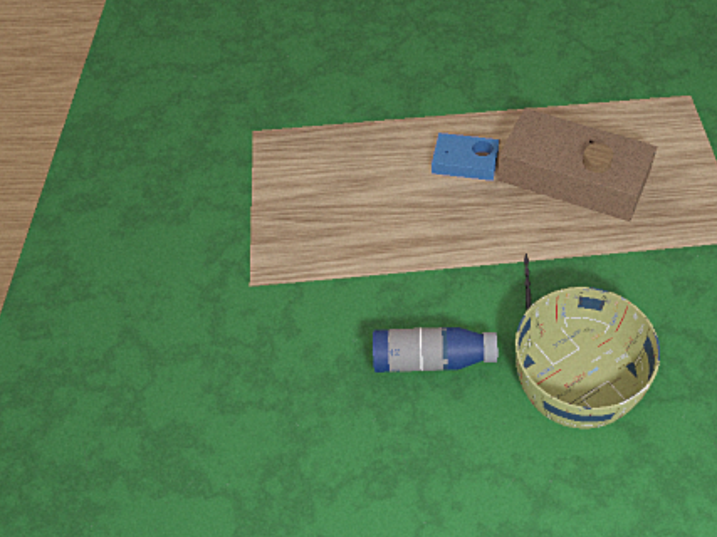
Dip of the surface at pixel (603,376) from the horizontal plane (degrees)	0 deg
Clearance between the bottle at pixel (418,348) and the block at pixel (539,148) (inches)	8.4 inches
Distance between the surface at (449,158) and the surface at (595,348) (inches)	11.5 inches
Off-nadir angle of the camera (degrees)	37 deg
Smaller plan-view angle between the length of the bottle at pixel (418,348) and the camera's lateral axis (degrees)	1 deg
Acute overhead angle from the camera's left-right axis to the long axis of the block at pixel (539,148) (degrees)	27 deg
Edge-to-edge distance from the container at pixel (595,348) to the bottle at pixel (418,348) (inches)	0.7 inches
